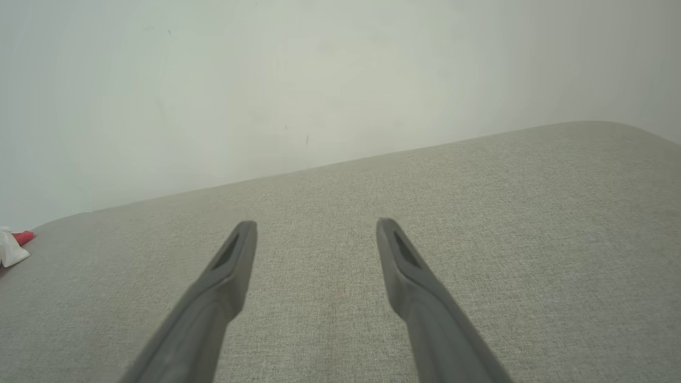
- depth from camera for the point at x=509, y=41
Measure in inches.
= 21.4
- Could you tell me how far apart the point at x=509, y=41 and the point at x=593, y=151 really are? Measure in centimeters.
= 28.9
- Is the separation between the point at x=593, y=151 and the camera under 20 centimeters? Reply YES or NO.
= NO
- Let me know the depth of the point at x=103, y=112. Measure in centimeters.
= 62.0
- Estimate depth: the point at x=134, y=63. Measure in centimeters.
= 57.9
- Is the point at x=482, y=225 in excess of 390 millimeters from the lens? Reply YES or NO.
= NO
